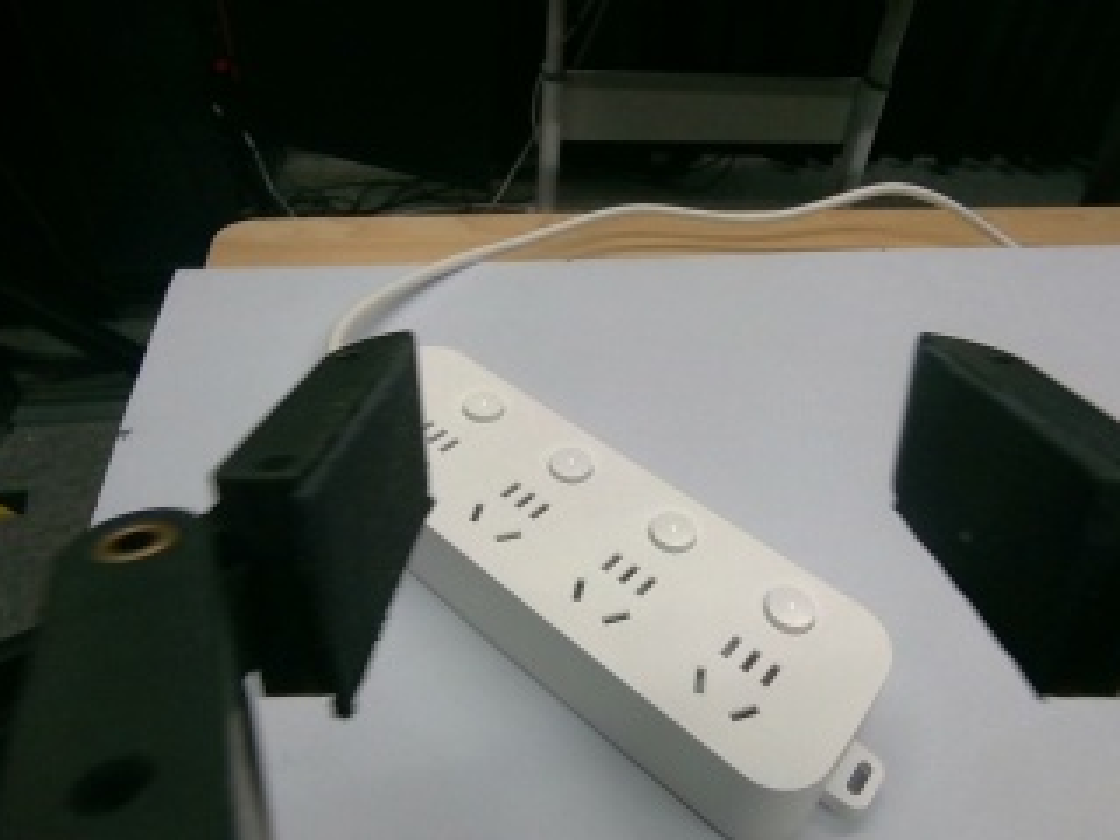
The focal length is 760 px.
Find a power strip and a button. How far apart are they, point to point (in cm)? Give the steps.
Power strip: at (708, 656), depth ≈ 20.5 cm
Button: at (785, 603), depth ≈ 21.7 cm
Gap in the image plane ≈ 2.6 cm
Depth gap = 21.7 − 20.5 = 1.2 cm
Straight-line distance = √(gap in the image plane² + depth gap²) = √(2.6² + 1.2²) = 2.9 cm
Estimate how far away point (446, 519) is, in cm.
23.3
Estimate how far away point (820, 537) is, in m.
0.29
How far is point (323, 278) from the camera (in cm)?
40.1
